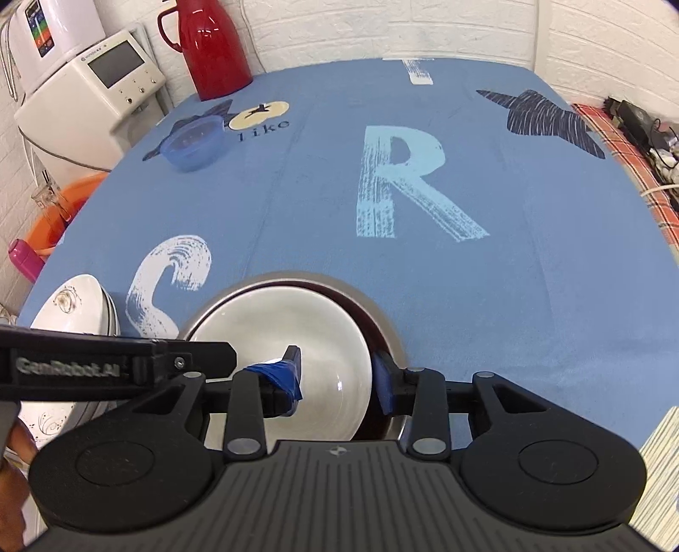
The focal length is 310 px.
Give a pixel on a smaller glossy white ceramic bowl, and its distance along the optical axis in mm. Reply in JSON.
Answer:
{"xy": [289, 327], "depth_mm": 168}

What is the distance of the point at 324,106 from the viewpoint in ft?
1.484

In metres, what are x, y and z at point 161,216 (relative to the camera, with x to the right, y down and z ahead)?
(-0.223, -0.076, 0.349)

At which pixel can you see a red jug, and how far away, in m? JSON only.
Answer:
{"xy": [214, 47], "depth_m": 0.518}

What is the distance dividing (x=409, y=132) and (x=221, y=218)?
251 millimetres

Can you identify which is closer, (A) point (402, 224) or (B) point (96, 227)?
(A) point (402, 224)

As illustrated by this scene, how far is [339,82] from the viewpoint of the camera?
52.0cm

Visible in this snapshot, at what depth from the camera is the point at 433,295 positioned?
0.744 feet

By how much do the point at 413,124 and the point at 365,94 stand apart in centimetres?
13.9

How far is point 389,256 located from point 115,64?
808 mm

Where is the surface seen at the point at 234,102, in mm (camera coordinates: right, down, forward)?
(-214, -353, 550)

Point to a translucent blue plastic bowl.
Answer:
(195, 142)

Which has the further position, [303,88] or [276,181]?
[303,88]

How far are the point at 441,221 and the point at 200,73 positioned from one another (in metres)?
0.647

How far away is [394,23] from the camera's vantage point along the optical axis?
530mm

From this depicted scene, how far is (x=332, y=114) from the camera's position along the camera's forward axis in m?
0.426

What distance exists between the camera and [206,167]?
1.305 ft

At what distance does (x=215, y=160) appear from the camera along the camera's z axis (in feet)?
1.322

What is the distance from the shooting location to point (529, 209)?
262 mm

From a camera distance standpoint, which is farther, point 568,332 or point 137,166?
point 137,166
